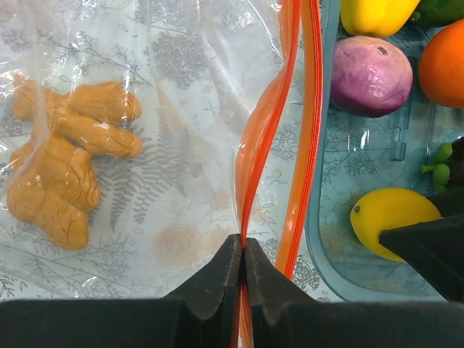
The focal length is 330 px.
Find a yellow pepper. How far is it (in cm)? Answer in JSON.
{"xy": [380, 18], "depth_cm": 27.4}
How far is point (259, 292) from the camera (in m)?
0.08
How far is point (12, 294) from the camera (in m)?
0.26
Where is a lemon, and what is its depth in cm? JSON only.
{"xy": [389, 208], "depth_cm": 28.7}
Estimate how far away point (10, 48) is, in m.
0.25
